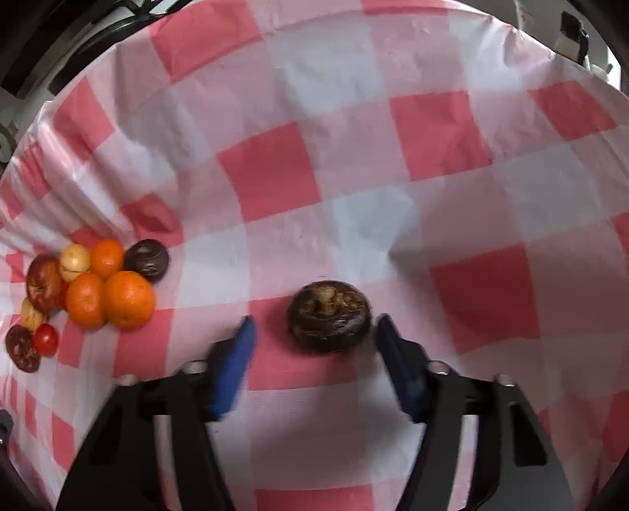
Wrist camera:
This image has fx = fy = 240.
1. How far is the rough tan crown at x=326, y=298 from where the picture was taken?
111 mm
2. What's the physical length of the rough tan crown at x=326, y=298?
24 mm
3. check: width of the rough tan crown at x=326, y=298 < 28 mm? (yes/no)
yes
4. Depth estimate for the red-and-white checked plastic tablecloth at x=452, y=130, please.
115 mm
